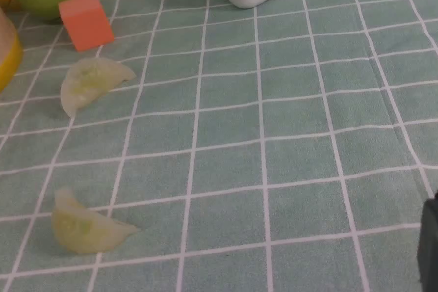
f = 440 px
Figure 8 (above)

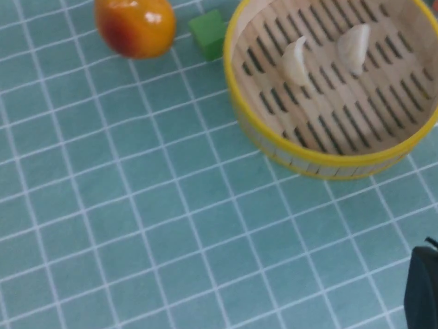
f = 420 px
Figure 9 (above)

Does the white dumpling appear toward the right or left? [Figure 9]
Right
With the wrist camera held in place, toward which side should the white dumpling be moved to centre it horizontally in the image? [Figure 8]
Right
